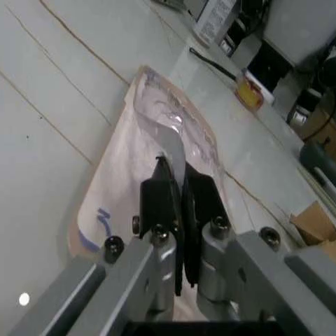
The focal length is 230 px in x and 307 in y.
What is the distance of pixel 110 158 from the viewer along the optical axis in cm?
14.3

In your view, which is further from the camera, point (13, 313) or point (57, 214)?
point (57, 214)

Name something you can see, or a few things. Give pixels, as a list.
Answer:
- white wrapper (157,140)

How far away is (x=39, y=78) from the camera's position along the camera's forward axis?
0.486ft

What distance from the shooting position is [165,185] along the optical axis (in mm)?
113

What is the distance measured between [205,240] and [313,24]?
2.494ft

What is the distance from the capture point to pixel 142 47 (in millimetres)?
295

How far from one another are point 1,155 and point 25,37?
94 millimetres

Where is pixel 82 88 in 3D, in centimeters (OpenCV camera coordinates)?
(-6.7, -4.7, 17.1)

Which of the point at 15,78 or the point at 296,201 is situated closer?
the point at 15,78

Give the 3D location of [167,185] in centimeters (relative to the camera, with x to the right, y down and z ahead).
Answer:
(0.0, 0.6, 11.3)

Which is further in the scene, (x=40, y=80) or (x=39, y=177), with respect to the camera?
(x=40, y=80)

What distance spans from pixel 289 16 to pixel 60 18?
27.06 inches

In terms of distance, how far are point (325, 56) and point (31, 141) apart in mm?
834

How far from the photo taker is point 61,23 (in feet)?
0.673

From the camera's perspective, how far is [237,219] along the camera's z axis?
8.27 inches

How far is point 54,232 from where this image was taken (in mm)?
101

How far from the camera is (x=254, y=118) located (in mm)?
456
